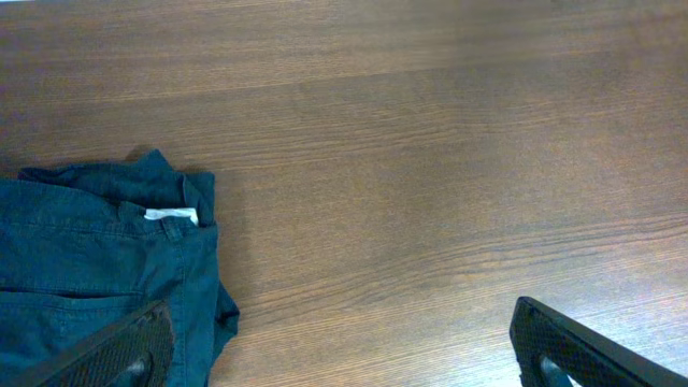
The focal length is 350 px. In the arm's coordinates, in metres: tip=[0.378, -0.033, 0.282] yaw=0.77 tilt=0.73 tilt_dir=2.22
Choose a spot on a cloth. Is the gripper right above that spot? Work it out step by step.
Cloth: at (94, 259)
Going straight down, the gripper lands at: (313, 295)
Offset right in the image ≈ -0.208 m
Offset up in the image ≈ 0.030 m
Image right, in the arm's axes = (cos(yaw), sin(yaw)) = (cos(0.77), sin(0.77)) = (0.718, 0.696)
Image up, in the arm's axes = (-sin(yaw), cos(yaw)) = (-0.696, 0.718)
Move = offset right × image right + offset up × image up = -0.208 × (0.718, 0.696) + 0.030 × (-0.696, 0.718) = (-0.170, -0.123) m
Target = tip + move = (0.378, -0.033) + (-0.170, -0.123) = (0.208, -0.156) m
Distance to move = √((-0.170)² + (-0.123)²) = 0.210 m
Lined up (within 0.02 m)? 0.210 ≥ 0.02, so no
